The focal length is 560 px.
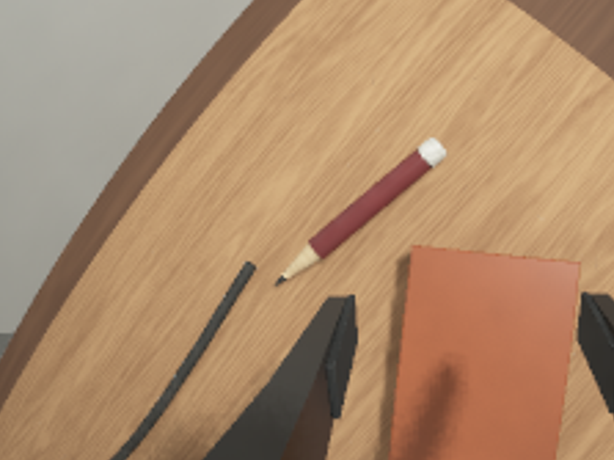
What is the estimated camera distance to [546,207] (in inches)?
10.16

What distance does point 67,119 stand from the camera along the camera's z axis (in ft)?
2.38

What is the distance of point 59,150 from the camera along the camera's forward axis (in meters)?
0.75

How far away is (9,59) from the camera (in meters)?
0.58

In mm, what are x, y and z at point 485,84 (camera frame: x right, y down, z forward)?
(91, -76, 271)

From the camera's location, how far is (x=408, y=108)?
0.28 m

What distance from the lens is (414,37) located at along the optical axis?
0.932ft

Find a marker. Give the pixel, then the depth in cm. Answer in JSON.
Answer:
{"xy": [367, 207], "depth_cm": 27.1}

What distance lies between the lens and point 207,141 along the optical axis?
0.31 m

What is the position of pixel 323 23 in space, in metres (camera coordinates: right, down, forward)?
(0.006, -0.115, 0.299)

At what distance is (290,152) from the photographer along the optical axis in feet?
0.98

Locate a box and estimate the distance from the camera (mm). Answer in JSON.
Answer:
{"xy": [483, 370], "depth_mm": 240}
